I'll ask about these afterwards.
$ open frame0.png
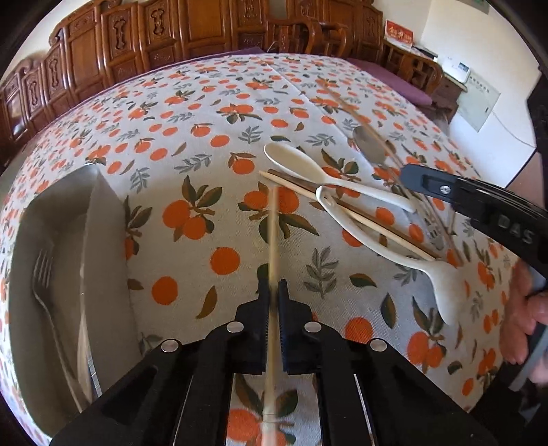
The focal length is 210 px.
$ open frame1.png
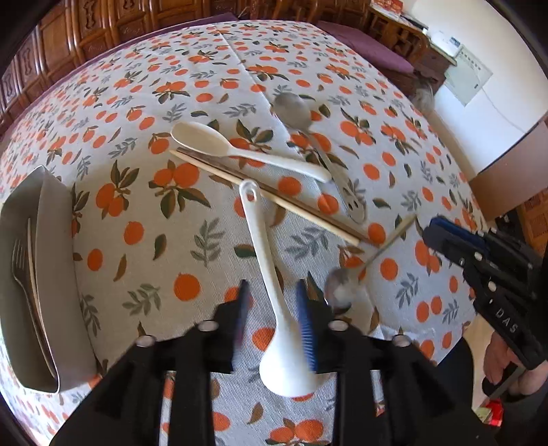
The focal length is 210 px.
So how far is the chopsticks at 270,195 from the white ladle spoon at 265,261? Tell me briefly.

Estimated: 0.055 m.

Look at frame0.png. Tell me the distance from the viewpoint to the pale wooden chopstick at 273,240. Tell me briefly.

Roughly 0.151 m.

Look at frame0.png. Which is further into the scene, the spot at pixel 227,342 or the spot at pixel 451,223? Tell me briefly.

The spot at pixel 451,223, by depth.

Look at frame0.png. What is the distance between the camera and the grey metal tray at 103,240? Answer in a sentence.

Its depth is about 0.106 m.

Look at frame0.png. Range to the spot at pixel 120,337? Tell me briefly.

About 0.090 m.

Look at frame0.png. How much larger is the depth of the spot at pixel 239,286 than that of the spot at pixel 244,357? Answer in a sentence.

The spot at pixel 239,286 is 0.068 m farther back.

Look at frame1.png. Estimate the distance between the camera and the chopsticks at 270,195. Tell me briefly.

0.173 m, roughly.

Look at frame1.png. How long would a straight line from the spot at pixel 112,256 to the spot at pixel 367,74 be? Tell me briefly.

Around 0.483 m, point to point.

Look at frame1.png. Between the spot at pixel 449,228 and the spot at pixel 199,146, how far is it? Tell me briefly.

Roughly 0.222 m.

